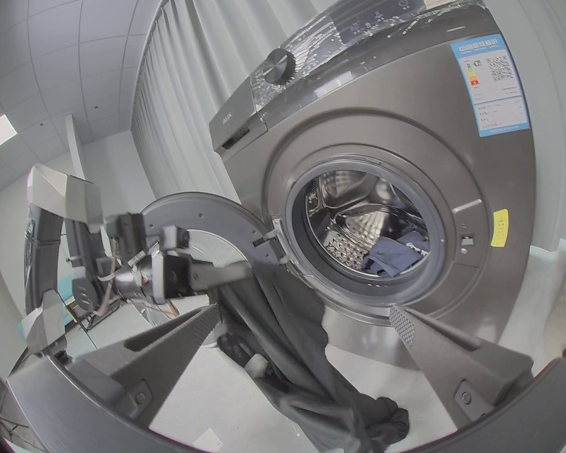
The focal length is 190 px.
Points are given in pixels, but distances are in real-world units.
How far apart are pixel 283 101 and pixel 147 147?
3581mm

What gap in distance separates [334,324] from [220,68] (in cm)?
148.1

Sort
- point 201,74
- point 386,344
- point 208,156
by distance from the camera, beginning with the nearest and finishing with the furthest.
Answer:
point 386,344, point 201,74, point 208,156

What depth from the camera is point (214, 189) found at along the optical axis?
1591 millimetres

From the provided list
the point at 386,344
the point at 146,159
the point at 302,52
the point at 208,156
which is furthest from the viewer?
the point at 146,159

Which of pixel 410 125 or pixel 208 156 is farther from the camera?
pixel 208 156

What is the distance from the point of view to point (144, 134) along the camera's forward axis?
100.86 inches

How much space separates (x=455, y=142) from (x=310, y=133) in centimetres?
21.1

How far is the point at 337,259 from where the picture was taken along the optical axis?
1.621 feet

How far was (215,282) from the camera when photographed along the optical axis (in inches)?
7.76

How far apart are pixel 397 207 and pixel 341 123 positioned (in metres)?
0.39

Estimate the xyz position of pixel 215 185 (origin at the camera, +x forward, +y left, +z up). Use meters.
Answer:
(1.547, 0.590, 0.351)

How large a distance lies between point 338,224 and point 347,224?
0.131 feet

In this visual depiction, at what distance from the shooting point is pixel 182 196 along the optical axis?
15.90 inches

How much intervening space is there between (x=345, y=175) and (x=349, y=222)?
0.635 ft

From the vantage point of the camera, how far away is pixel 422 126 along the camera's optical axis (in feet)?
0.54

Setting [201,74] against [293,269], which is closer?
[293,269]

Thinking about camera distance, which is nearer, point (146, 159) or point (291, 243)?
point (291, 243)

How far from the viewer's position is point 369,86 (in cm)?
17.7

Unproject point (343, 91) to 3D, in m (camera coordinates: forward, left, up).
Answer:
(0.201, -0.078, 0.180)

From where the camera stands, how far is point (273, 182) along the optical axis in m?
0.40

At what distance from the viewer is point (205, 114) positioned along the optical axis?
1211mm

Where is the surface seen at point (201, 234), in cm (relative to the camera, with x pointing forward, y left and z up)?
(41.7, 19.0, -1.9)
